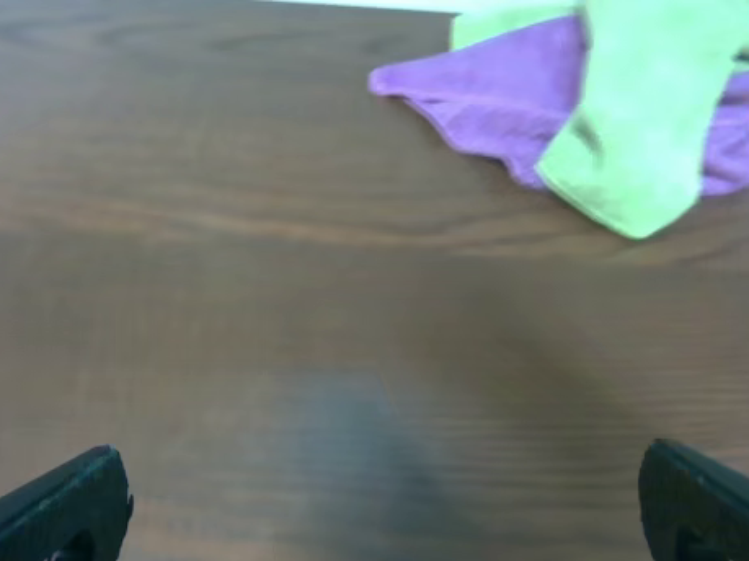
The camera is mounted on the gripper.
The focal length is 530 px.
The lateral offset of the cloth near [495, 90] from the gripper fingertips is 0.087 m right.
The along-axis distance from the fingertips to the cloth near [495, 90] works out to 0.340 m.
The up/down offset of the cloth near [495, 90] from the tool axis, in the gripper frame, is 0.045 m up.
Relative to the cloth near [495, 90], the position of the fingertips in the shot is lower.
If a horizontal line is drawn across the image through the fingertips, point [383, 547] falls below it.
